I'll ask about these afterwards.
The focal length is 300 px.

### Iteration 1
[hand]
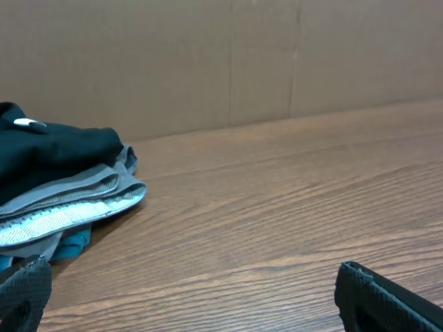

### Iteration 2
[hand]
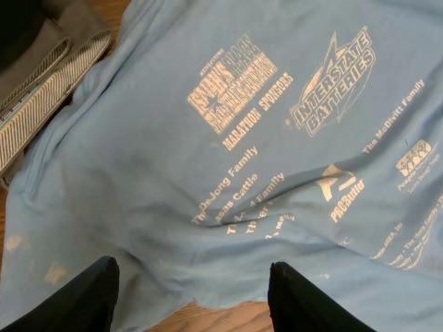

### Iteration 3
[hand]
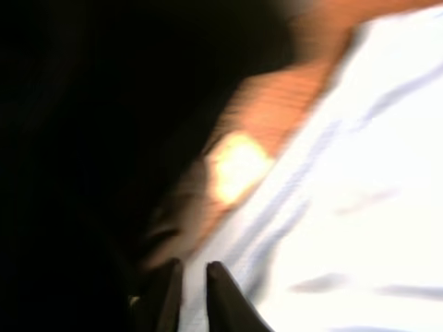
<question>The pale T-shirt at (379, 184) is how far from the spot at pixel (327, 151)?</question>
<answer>3.0 centimeters.</answer>
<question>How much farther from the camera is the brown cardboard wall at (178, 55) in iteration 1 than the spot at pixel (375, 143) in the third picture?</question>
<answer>40.9 centimeters.</answer>
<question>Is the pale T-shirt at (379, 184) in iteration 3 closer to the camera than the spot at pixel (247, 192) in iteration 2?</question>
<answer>Yes.</answer>
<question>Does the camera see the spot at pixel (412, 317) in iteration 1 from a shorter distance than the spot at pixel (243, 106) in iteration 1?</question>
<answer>Yes.</answer>
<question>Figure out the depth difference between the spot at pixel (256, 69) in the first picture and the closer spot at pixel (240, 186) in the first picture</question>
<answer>17.0 centimeters.</answer>
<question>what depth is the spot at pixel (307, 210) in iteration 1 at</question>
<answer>40.0 centimeters.</answer>
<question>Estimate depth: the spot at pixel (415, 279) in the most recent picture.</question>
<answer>15.1 centimeters.</answer>
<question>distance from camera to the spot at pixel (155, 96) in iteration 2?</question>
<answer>29.6 centimeters.</answer>
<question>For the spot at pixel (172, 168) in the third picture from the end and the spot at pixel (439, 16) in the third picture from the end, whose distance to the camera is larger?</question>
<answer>The spot at pixel (439, 16) in the third picture from the end.</answer>
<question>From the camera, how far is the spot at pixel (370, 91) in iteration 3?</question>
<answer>14.3 centimeters.</answer>
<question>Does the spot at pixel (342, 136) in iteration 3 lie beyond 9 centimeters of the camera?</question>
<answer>Yes.</answer>
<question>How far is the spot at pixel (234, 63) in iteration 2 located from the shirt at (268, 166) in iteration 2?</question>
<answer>11.2 centimeters.</answer>
